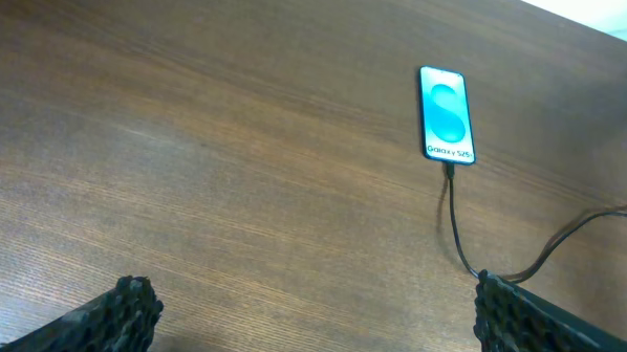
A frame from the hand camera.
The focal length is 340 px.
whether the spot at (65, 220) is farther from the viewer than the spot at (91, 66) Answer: No.
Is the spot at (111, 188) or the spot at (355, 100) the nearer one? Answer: spot at (111, 188)
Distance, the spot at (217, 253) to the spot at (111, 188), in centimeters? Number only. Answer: 13.0
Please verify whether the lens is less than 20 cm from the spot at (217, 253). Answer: No.
